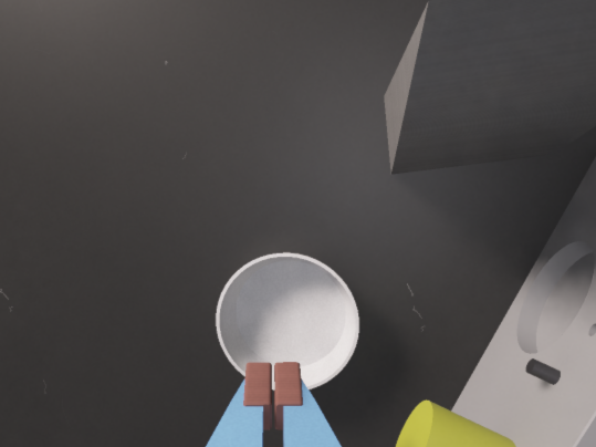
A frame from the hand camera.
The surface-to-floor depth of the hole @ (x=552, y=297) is 0.8cm.
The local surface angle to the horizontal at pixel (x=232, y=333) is 70 degrees.
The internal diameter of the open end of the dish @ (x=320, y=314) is 5.7cm.
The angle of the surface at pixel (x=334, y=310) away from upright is 90 degrees.
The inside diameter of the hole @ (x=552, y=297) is 4.5cm.
